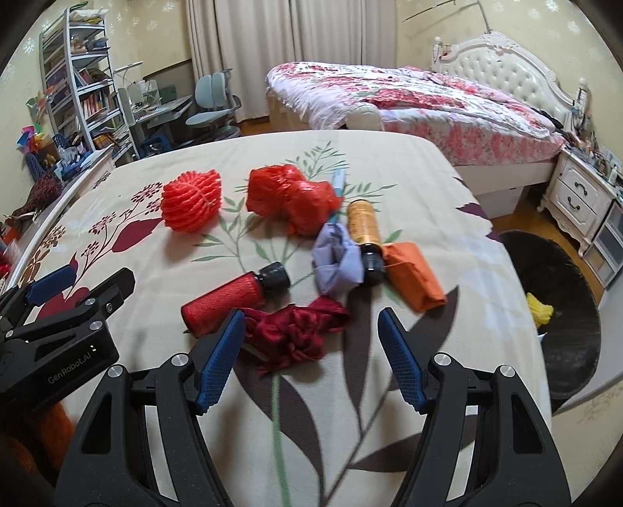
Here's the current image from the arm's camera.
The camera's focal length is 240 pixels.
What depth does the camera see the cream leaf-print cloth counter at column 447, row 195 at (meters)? about 0.234 meters
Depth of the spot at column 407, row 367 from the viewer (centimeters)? about 7.7 centimeters
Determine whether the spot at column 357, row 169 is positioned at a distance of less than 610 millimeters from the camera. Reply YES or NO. YES
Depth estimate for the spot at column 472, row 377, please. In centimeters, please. about 6.7 centimeters
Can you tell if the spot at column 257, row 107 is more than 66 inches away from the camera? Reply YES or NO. YES
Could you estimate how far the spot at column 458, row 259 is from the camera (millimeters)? about 171 millimeters
